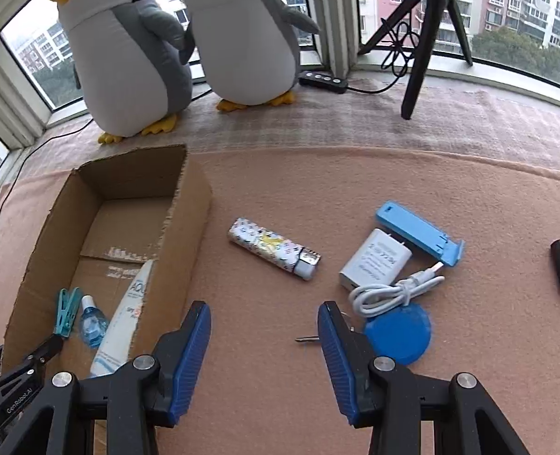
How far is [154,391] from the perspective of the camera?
0.064 metres

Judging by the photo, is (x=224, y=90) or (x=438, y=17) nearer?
(x=438, y=17)

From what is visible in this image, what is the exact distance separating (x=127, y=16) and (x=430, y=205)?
40.3 centimetres

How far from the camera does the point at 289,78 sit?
1.055ft

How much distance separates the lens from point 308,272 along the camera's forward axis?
0.707 ft

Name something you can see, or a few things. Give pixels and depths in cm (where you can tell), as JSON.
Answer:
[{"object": "key", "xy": [308, 338], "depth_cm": 19.4}, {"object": "coiled cable", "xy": [392, 292]}, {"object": "pink cloth", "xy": [354, 181], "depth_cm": 26.4}, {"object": "tube", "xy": [122, 329], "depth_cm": 18.5}]

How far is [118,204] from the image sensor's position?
0.975 ft

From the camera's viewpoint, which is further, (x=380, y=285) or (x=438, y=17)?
(x=438, y=17)

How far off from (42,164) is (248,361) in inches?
22.12

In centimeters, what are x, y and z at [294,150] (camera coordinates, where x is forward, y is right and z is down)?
(29.7, 1.6, -8.2)

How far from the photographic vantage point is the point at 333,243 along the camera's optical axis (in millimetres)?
235

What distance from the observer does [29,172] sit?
429 millimetres

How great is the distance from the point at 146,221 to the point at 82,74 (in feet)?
0.827

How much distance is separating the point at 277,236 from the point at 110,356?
166mm

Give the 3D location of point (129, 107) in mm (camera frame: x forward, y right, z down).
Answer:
(331, -205, -167)

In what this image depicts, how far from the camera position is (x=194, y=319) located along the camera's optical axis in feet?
0.320

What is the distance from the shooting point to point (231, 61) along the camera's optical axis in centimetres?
29.5

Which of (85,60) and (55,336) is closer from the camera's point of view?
(55,336)
